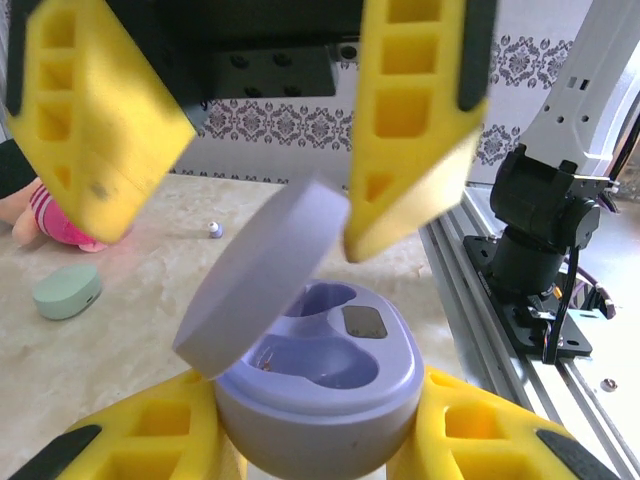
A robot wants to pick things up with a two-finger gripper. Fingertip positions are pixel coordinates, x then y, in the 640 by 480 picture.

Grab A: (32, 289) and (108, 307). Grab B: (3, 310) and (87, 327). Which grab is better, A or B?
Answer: A

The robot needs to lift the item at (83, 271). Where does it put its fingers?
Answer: [[28, 295], [94, 315]]

